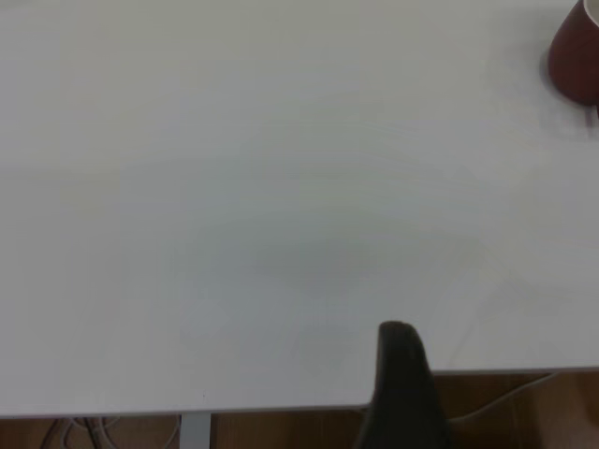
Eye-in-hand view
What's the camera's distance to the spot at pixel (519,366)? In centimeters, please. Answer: 45.5
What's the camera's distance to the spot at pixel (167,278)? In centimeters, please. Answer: 48.6
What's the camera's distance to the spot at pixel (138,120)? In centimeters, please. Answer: 55.7
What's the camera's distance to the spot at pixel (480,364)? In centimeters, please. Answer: 45.6
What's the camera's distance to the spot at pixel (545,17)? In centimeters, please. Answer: 61.4
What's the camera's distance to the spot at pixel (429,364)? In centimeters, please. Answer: 45.5
